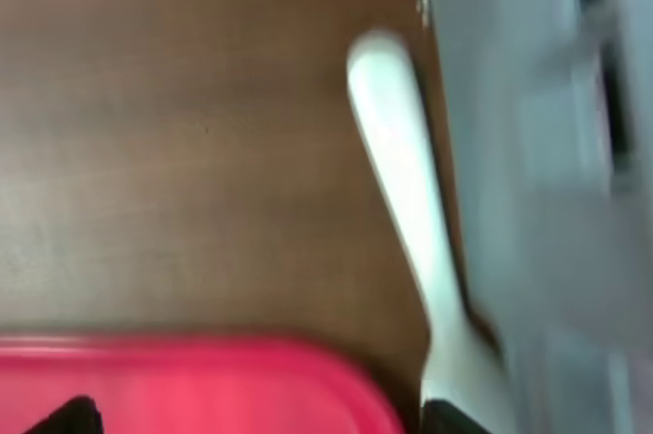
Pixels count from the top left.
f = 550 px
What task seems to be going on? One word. Grasping
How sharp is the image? Blurry and out of focus
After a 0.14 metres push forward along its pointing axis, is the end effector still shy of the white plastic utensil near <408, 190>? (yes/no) no
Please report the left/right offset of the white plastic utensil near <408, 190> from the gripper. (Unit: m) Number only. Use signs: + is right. 0.052
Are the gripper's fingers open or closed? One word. Open
